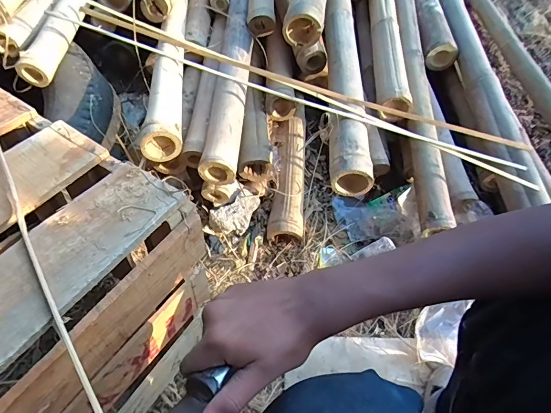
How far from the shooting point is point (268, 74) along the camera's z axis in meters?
0.726

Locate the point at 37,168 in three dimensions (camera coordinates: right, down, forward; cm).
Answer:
(-26.1, -4.2, 37.8)

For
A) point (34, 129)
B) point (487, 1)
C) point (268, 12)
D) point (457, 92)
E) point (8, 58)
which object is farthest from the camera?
point (487, 1)

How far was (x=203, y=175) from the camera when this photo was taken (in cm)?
66.1

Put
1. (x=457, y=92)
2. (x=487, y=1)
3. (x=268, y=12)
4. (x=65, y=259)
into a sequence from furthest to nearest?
(x=487, y=1) > (x=457, y=92) > (x=268, y=12) > (x=65, y=259)

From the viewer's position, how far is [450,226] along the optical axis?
0.683m

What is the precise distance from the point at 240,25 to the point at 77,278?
2.367 ft

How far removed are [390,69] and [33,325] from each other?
88.5 cm

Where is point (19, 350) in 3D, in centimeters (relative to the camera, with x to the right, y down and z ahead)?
(-19.8, 11.1, 26.6)

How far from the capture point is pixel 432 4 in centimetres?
112.3

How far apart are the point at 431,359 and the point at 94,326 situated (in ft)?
1.949

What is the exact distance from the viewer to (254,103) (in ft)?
2.910

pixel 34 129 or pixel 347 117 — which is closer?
pixel 34 129

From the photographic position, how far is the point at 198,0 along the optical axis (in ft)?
2.970

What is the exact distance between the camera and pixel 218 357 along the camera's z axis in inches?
9.96

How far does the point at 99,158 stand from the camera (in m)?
0.397

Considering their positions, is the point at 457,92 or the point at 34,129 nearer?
the point at 34,129

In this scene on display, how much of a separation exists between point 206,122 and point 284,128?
0.849 feet

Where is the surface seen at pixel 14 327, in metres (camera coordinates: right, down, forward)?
(-0.206, 0.096, 0.272)

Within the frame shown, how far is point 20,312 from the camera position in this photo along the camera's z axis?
0.280 meters

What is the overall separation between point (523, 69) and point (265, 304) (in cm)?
129.9

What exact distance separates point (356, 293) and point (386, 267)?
0.032 metres
